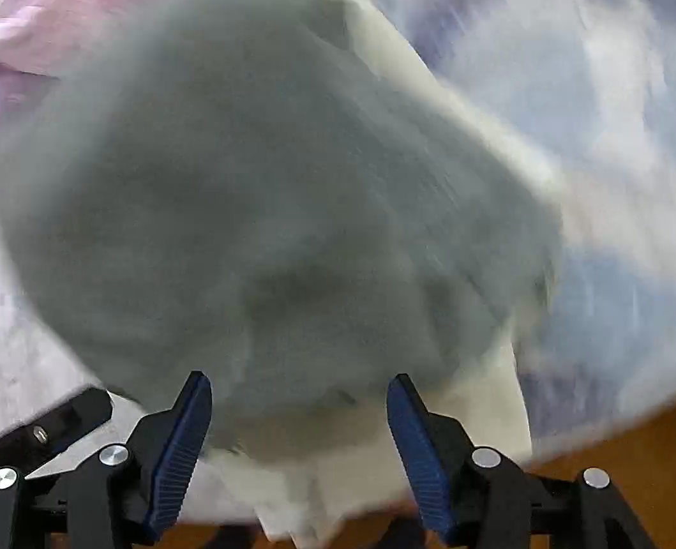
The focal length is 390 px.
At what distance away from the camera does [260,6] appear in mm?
134

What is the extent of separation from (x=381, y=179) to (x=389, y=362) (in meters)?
0.078

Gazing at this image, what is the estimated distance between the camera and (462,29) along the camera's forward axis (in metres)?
0.295

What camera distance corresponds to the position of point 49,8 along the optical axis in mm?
487

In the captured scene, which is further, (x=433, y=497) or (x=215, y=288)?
(x=215, y=288)

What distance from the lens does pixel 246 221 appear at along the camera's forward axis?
0.153 m

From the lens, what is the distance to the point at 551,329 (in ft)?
0.797

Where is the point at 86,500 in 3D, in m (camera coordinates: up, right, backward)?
(-0.041, -0.045, -0.052)

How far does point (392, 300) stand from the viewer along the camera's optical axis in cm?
16.2

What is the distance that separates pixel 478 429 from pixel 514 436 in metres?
0.026

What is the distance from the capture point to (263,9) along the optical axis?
0.134m

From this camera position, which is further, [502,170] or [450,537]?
[502,170]

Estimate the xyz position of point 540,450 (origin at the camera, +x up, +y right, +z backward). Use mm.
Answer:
(-122, 147, -232)

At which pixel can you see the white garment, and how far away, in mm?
[475,415], 186 mm

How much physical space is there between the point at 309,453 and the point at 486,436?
10.0 cm

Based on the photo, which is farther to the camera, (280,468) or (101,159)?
(280,468)

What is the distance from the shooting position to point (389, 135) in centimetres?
15.0

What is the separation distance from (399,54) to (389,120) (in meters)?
0.048
